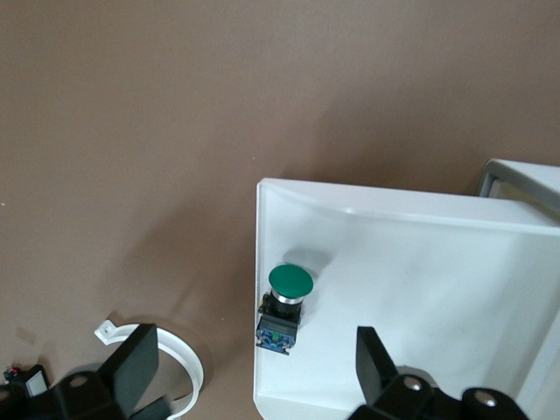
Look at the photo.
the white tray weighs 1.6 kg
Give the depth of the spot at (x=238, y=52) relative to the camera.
~31.7 centimetres
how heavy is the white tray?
the white tray weighs 1.6 kg.
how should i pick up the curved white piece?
gently, by its thin band
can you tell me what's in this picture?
a green push button switch sits in a white tray on a brown surface, with a curved white piece and black gripper parts nearby.
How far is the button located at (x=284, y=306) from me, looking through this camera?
~29.7 centimetres
